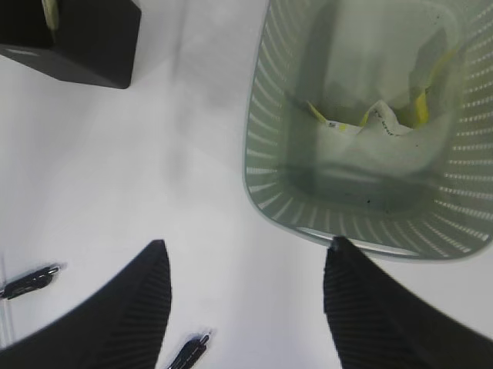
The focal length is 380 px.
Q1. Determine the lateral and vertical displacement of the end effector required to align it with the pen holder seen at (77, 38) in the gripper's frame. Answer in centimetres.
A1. 11.1 centimetres left and 4.8 centimetres up

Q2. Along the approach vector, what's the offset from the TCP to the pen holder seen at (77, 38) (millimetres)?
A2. 179 millimetres

